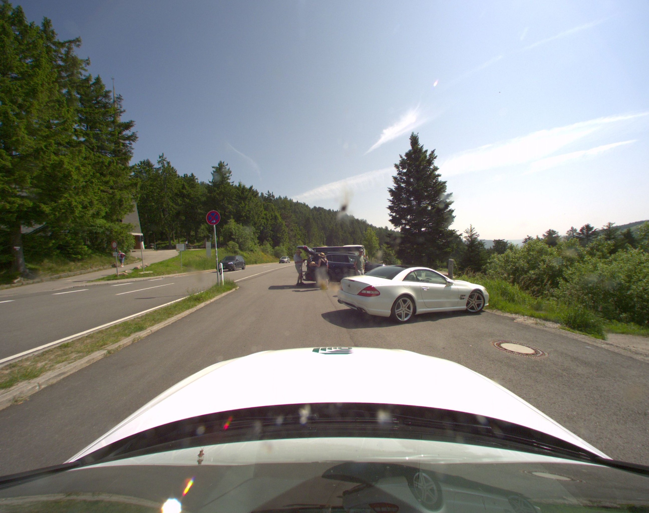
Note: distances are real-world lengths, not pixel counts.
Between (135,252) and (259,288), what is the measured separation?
40423mm

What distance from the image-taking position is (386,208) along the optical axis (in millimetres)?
22373

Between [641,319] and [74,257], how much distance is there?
36.7 meters

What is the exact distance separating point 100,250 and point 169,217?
110 feet

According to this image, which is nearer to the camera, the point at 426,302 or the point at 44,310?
the point at 426,302

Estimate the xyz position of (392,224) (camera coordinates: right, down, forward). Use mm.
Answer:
(5844, -2752, 22388)

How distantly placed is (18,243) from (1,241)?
161 cm

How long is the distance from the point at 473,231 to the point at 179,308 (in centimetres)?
3032

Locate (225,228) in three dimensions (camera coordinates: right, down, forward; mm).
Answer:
(-21068, -5435, 49624)

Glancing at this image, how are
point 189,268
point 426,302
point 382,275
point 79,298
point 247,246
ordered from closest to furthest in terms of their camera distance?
point 382,275 → point 426,302 → point 79,298 → point 189,268 → point 247,246

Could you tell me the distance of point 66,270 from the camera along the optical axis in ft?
64.6

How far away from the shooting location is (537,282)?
20.6 metres

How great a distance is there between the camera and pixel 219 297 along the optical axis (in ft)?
28.5

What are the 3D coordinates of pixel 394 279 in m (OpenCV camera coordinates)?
(1.56, 0.57, 5.79)

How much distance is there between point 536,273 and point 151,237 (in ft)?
263

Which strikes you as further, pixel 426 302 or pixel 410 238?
pixel 410 238

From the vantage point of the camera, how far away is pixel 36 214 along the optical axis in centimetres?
1605

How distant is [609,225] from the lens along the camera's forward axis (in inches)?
792

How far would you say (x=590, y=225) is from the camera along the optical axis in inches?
3137

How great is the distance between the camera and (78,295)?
32.9ft

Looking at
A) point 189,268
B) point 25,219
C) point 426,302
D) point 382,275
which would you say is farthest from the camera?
point 189,268

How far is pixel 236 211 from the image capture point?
5818 cm

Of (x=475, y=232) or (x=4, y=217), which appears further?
(x=475, y=232)
